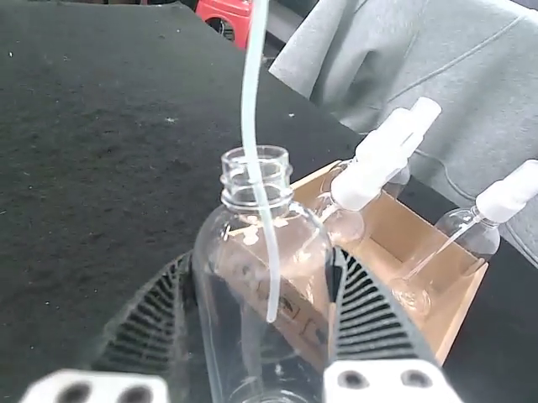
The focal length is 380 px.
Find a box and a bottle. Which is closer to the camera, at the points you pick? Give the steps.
Box: pixel (400, 230), depth ≈ 32.5 cm
Bottle: pixel (229, 285), depth ≈ 11.1 cm
Compare the depths: 11.1 < 32.5
Closer to the camera: bottle
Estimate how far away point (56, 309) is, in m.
0.227
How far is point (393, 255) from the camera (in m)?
0.340
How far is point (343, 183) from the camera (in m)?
0.207
